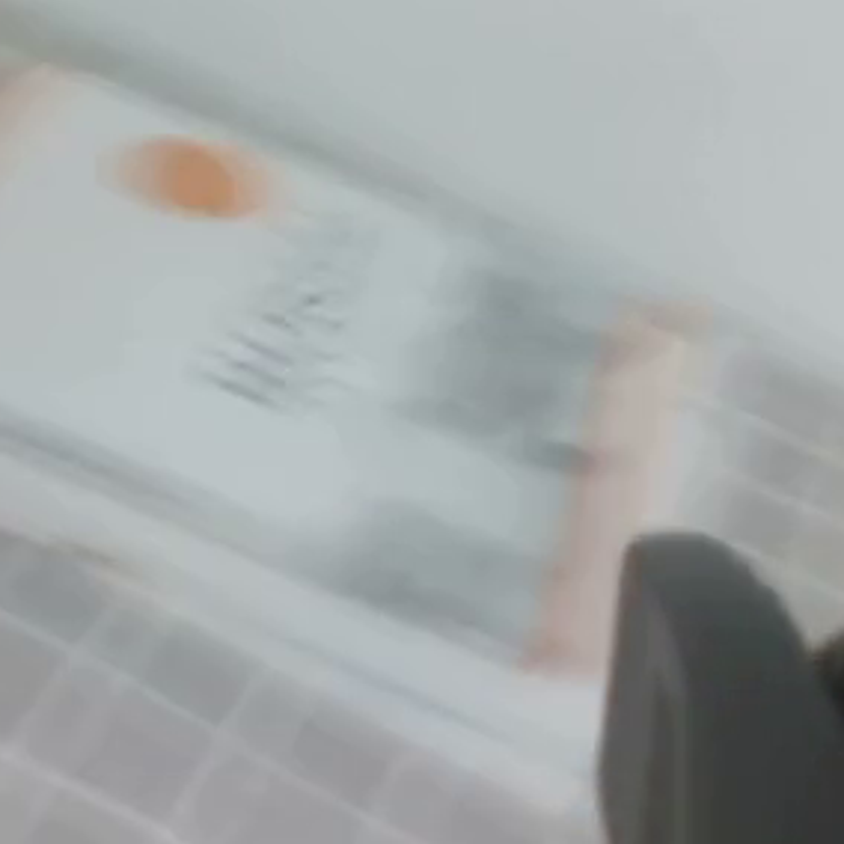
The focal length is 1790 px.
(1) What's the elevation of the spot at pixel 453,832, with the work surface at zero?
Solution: 0.0 cm
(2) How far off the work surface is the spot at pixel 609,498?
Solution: 4.0 cm
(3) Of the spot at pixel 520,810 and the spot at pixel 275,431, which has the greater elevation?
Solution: The spot at pixel 275,431
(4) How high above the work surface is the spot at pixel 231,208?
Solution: 3.9 cm
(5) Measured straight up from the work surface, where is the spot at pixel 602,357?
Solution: 4.2 cm
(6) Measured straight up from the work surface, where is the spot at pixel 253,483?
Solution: 3.6 cm
